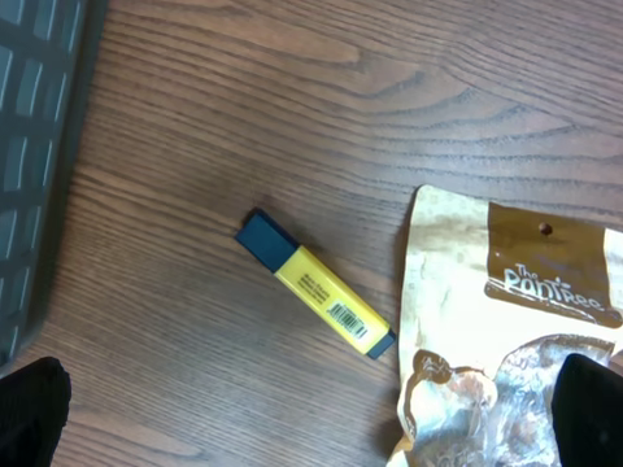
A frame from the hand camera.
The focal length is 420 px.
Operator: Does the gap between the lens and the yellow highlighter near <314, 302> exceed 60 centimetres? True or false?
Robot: False
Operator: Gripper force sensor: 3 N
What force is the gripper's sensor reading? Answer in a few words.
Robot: 3 N
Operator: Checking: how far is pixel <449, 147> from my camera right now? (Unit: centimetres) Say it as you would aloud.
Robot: Twenty-six centimetres
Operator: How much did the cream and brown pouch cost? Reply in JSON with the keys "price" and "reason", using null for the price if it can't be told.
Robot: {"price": null, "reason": "The photo doesn't show what the pouch cost."}
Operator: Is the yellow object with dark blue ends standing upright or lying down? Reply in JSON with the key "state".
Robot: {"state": "lying down"}
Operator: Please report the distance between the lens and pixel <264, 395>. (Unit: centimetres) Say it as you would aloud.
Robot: Twenty-eight centimetres
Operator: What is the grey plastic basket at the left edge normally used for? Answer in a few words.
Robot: Holding or carrying things
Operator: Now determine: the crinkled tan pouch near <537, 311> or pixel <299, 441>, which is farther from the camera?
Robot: Pixel <299, 441>
